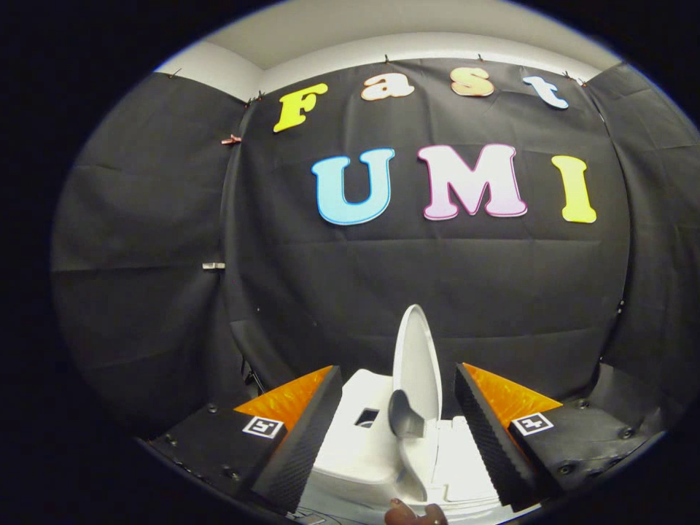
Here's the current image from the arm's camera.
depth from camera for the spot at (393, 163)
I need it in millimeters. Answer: 800 millimeters
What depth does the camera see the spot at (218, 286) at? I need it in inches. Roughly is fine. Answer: 41 inches
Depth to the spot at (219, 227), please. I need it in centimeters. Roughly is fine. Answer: 105 centimeters
